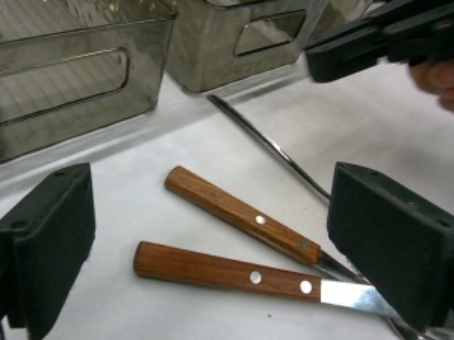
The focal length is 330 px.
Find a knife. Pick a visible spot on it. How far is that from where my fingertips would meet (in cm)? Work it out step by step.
Where the fingertips would meet: at (213, 180), depth ≈ 11.4 cm
Knife: at (168, 263), depth ≈ 16.5 cm
Ahead = object depth − fingertip depth = 16.5 − 11.4 = 5.1 cm
Right of the fingertips ≈ -1.8 cm
Down from the fingertips ≈ 4.5 cm
Distance = √(ahead² + right² + down²) = √(5.1² + (-1.8)² + 4.5²) = 7.0 cm
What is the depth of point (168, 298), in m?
0.164
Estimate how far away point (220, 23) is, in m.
0.225
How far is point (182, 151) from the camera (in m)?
0.231
